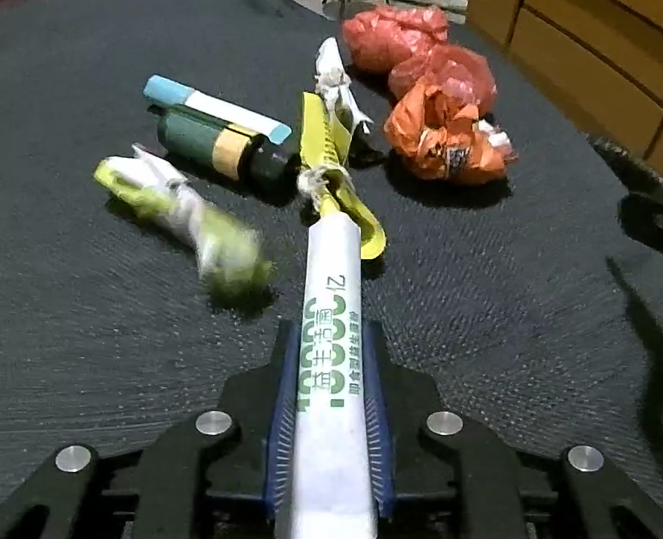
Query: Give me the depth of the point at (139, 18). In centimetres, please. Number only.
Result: 36
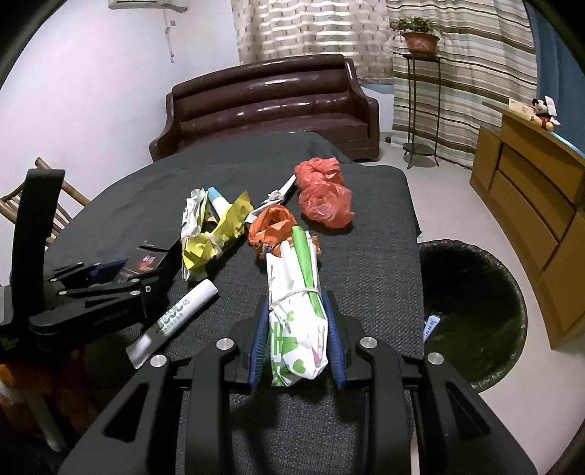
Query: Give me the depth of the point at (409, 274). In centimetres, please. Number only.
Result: 15
